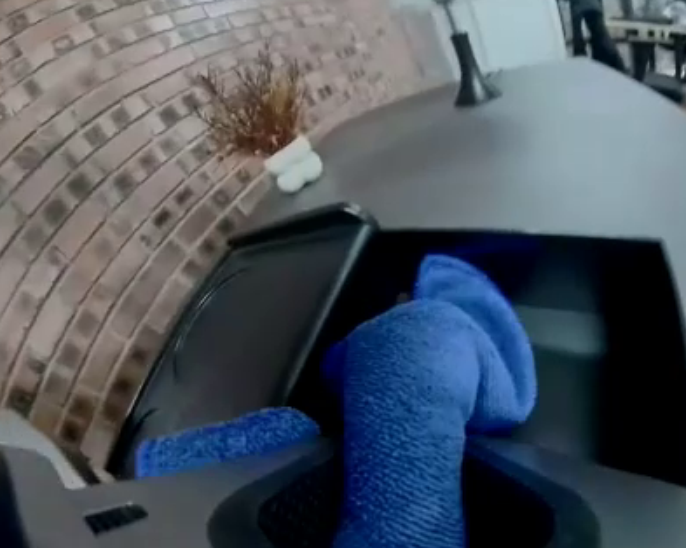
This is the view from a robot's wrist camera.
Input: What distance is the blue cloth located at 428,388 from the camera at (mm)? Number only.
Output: 77
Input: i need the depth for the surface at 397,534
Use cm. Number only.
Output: 5.3
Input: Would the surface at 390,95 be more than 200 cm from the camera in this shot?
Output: no
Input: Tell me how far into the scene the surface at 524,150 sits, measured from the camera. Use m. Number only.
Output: 0.239
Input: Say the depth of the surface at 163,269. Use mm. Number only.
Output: 565
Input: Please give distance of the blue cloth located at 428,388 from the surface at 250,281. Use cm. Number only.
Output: 12.8
